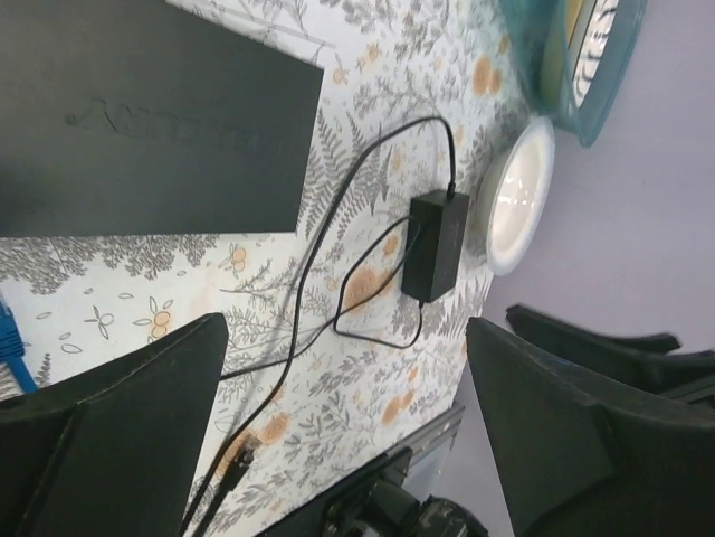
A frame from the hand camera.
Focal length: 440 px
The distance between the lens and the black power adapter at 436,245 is 16.8 inches.
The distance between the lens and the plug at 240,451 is 13.6 inches.
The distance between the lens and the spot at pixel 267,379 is 13.5 inches.
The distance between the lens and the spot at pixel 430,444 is 28.4 inches.
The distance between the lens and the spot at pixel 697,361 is 9.8 inches.
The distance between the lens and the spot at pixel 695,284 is 23.0 inches.
